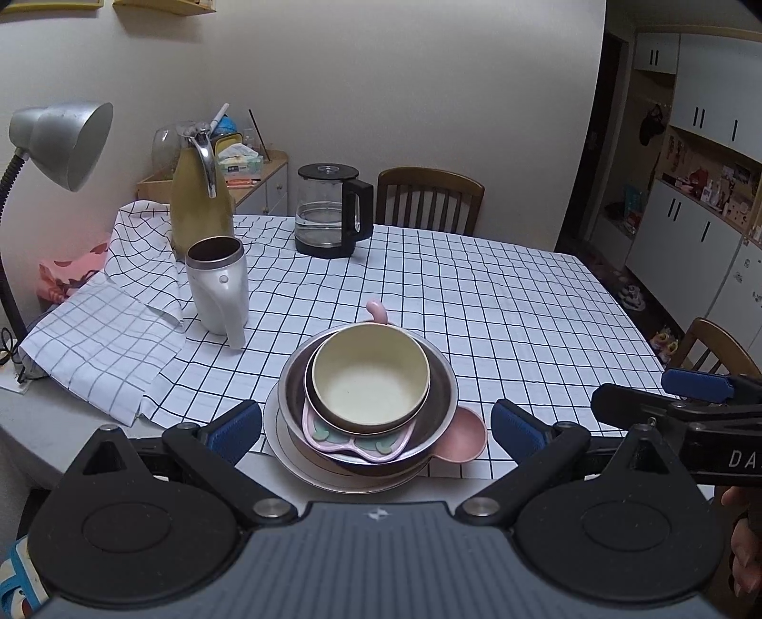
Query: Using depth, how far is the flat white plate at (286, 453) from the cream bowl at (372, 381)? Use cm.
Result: About 12.0 centimeters.
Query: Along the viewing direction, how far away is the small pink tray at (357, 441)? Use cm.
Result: About 30.7 centimeters.
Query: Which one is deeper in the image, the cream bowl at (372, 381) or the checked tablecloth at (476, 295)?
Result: The checked tablecloth.
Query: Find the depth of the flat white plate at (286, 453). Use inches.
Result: About 13.8 inches.
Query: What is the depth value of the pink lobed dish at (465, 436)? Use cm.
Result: About 35.8 centimeters.
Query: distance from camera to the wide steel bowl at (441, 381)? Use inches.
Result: About 14.6 inches.
